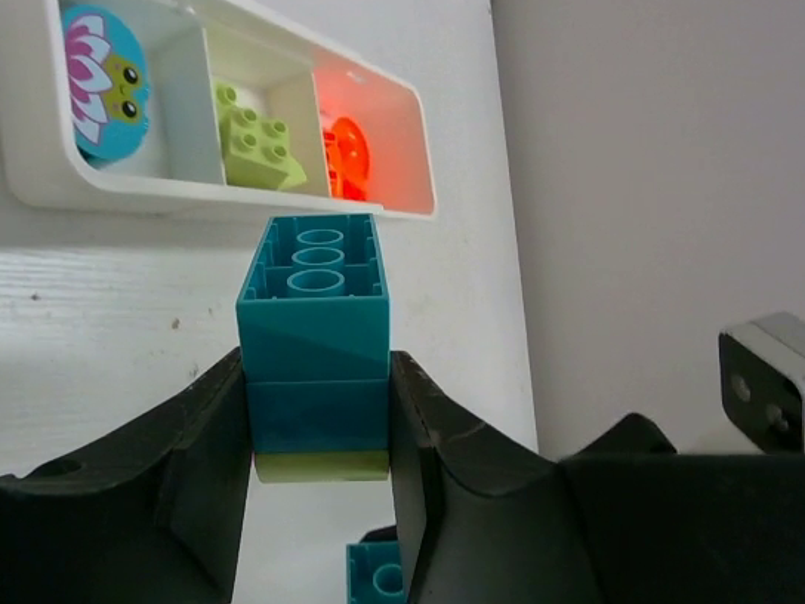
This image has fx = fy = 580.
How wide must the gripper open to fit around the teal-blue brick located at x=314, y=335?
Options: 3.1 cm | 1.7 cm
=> 3.1 cm
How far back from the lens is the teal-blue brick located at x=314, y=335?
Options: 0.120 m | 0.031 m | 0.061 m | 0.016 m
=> 0.120 m
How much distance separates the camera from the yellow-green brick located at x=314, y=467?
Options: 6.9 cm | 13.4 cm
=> 13.4 cm
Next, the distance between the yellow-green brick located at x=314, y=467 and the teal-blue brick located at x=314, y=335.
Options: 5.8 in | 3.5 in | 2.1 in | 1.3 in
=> 1.3 in
